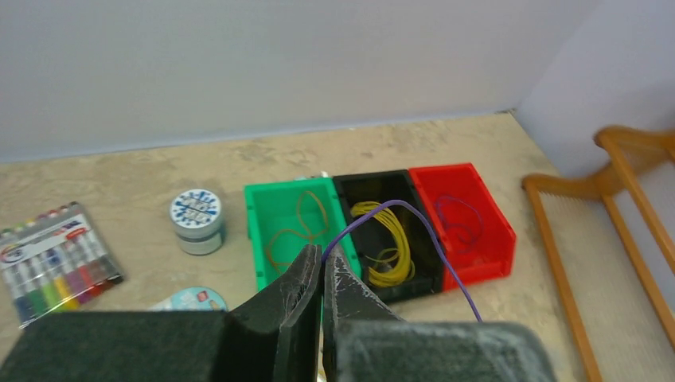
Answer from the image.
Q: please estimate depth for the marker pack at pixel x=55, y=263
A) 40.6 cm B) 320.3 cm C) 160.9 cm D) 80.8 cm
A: A) 40.6 cm
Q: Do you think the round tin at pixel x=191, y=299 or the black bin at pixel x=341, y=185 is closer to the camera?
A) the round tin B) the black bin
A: A) the round tin
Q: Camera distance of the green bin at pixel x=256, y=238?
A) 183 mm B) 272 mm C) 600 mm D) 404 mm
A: D) 404 mm
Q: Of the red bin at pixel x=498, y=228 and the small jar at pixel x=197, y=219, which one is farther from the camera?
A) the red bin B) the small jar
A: A) the red bin
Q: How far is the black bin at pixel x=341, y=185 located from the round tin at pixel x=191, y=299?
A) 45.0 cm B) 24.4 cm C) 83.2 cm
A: B) 24.4 cm
